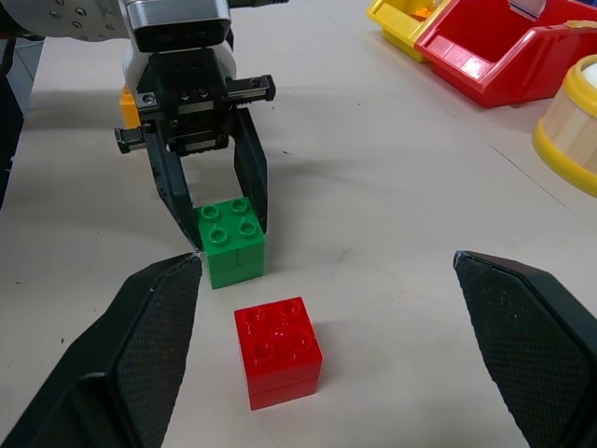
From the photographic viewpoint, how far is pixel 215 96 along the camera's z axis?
7.96 inches

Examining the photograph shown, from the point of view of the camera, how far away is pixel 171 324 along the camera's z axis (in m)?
0.078

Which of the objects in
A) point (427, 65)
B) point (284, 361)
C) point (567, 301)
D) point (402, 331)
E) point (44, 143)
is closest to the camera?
point (567, 301)

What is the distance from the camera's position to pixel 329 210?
25.2cm

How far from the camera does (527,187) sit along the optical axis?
29.2cm

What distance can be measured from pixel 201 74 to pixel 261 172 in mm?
62

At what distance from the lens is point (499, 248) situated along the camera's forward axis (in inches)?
9.45

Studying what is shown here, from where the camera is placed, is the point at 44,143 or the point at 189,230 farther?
the point at 44,143

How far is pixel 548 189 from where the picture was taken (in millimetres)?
292

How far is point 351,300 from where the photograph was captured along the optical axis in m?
0.204

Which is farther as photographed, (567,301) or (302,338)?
(302,338)

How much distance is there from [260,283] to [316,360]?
0.243 ft

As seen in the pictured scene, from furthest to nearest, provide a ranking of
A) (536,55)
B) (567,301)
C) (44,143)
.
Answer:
(536,55) → (44,143) → (567,301)

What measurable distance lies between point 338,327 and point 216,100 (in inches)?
5.45

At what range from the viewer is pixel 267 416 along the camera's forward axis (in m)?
0.161

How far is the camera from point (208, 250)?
183 millimetres

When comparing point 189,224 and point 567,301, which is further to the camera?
point 189,224

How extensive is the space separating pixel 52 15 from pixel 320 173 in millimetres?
204

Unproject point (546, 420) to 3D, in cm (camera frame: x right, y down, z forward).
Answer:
(4.6, 3.5, 6.6)

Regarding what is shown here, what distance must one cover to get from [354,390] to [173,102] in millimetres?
170

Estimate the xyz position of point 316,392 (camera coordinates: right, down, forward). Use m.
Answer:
(0.011, 0.077, 0.169)

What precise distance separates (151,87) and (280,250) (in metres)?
0.122

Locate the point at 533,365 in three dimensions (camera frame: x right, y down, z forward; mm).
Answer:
(46, 27, 70)
